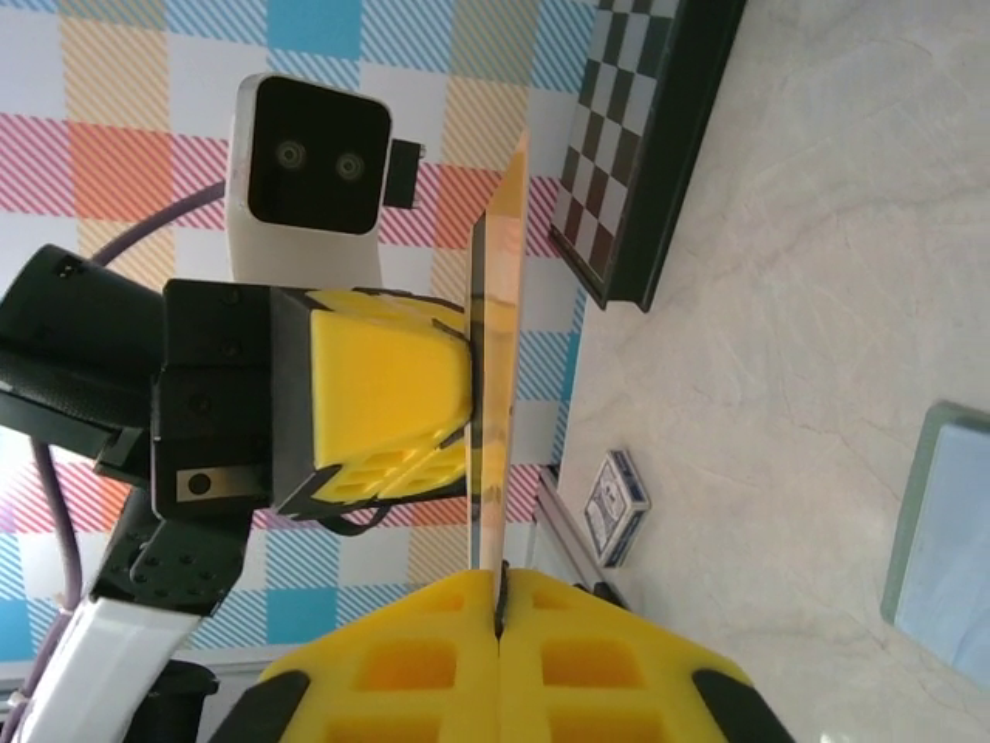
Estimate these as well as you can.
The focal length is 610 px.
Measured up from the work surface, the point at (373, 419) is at 247 millimetres.
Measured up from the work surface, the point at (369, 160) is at 248 millimetres.
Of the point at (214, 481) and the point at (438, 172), the point at (438, 172) is lower.
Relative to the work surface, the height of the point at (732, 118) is 0 millimetres.
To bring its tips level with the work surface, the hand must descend 230 millimetres.
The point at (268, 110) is 277 millimetres above the work surface.
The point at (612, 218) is 41 millimetres above the work surface.
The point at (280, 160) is 274 millimetres above the work surface.
